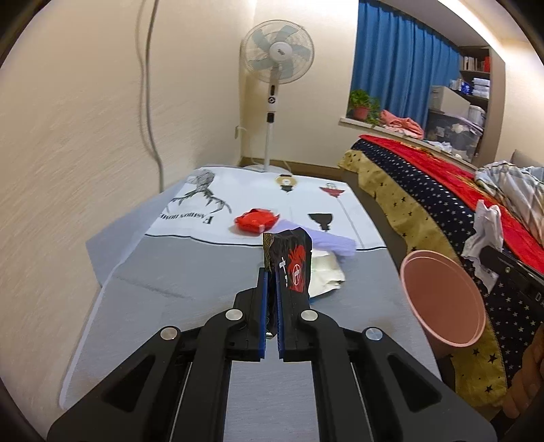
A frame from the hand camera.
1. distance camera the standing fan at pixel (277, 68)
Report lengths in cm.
101.2 cm.
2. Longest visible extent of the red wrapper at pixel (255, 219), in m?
0.079 m.
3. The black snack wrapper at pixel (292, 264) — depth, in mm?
140 mm.
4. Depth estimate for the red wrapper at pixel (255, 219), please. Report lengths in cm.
38.2 cm.
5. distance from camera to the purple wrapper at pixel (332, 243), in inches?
12.5 in.
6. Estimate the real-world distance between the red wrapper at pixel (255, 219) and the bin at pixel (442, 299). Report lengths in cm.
49.7 cm.
